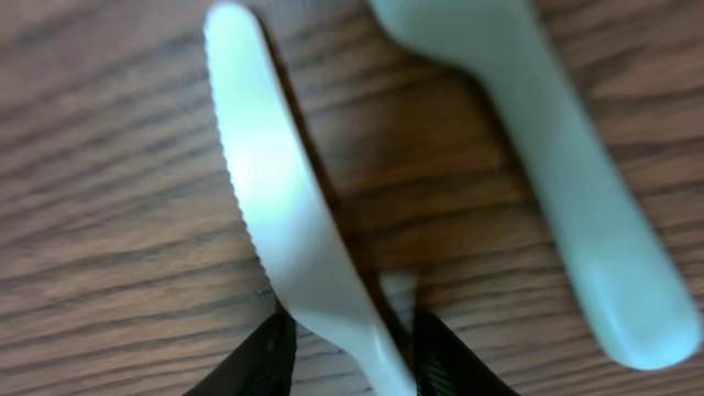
distance from camera to pixel (x=477, y=249) (centimetres): 8.7
Distance (pixel (x=484, y=134), pixel (x=197, y=325)) (centimetres): 8.7
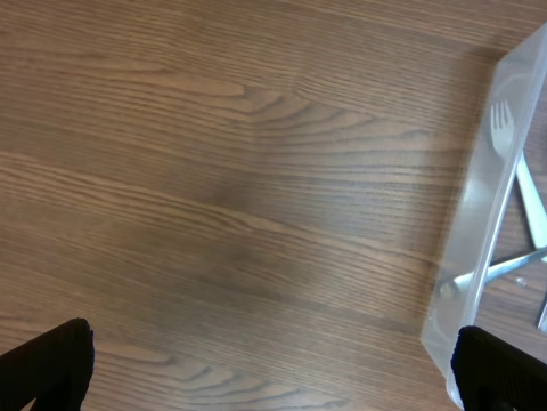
distance from camera to pixel (x=98, y=339) (centimetres): 38.3
Distance (pixel (x=98, y=339), pixel (x=80, y=304)) (centimetres): 4.1
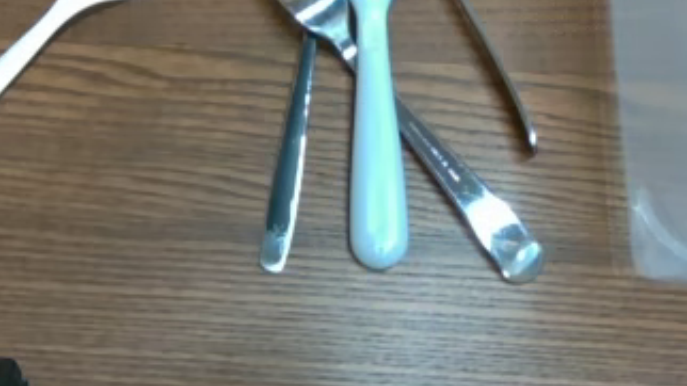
distance from camera to pixel (x=611, y=180) (centimetres): 28.2
Distance (pixel (x=220, y=186), pixel (x=615, y=318)) (centimetres): 16.0
